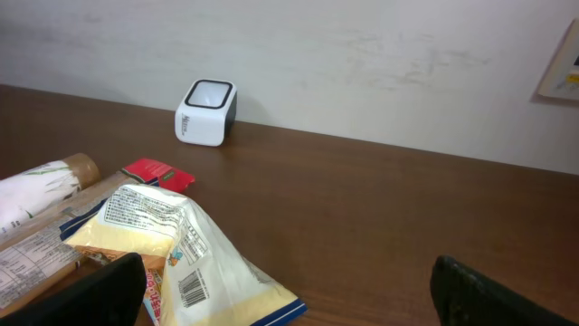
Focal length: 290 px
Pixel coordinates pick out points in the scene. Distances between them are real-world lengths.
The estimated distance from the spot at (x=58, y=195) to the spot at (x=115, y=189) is 68 mm.
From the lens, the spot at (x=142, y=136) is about 546 mm away.
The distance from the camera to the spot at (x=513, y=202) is 470 mm.
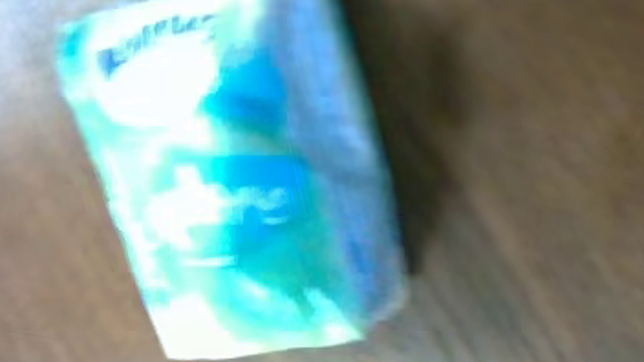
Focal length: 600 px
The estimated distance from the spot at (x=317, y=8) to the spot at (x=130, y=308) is 103 mm.
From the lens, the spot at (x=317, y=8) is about 118 mm away.
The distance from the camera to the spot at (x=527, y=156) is 121 mm.
